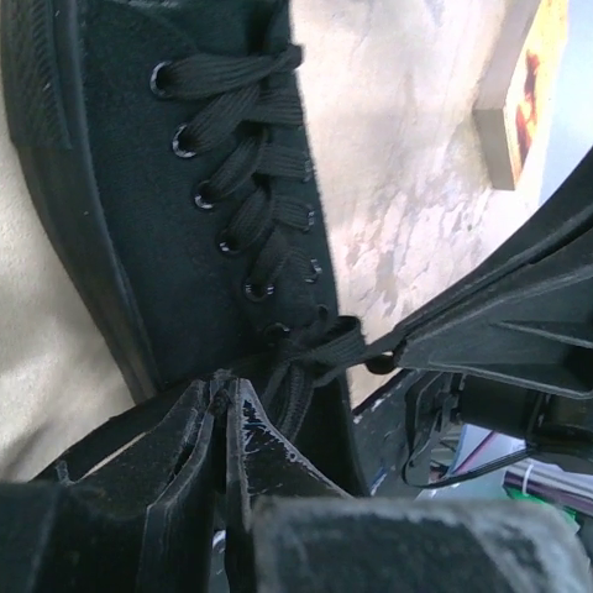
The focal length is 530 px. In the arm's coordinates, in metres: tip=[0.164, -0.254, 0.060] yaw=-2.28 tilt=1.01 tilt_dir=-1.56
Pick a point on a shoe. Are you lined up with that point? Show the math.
Shoe: pixel (157, 120)
Where the gripper would land, going straight down: (160, 369)
Offset right in the image ≈ -0.006 m
Offset up in the image ≈ 0.073 m
Image right, in the arm's axes = (cos(yaw), sin(yaw)) = (cos(-2.28), sin(-2.28)) = (-0.651, -0.759)
Image up, in the arm's axes = (-sin(yaw), cos(yaw)) = (0.759, -0.651)
Move = offset right × image right + offset up × image up = -0.006 × (-0.651, -0.759) + 0.073 × (0.759, -0.651) = (0.059, -0.043) m
Goal = tip + move = (0.164, -0.254) + (0.059, -0.043) = (0.223, -0.297) m
Length of the move = √(0.059² + (-0.043)²) = 0.073 m
Lined up (within 0.02 m)? 0.073 ≥ 0.02, so no
